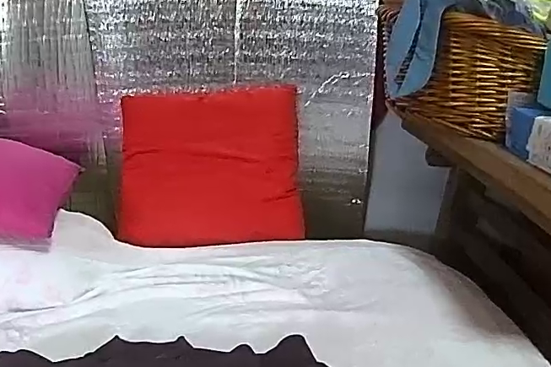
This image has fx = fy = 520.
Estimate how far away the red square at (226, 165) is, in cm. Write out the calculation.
Actual size ≈ 39.0 cm
Edges: (121, 172), (297, 161)
Size in the image = √((297 − 121)² + (172 − 161)²) = 176 px
Distance from the camera = focal length × actual size ÷ size in the image = 520 × 39.0 ÷ 176 = 115.2 cm
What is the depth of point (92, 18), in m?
1.105
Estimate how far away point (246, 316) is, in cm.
77.4
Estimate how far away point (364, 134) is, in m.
1.226
